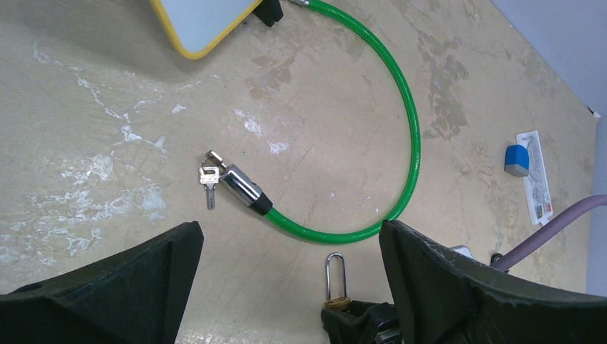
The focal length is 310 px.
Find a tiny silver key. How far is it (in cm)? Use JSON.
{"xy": [209, 172], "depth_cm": 30.0}
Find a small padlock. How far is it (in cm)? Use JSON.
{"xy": [338, 304], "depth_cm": 34.7}
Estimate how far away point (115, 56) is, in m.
0.269
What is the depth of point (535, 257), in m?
0.581
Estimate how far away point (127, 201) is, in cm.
26.5
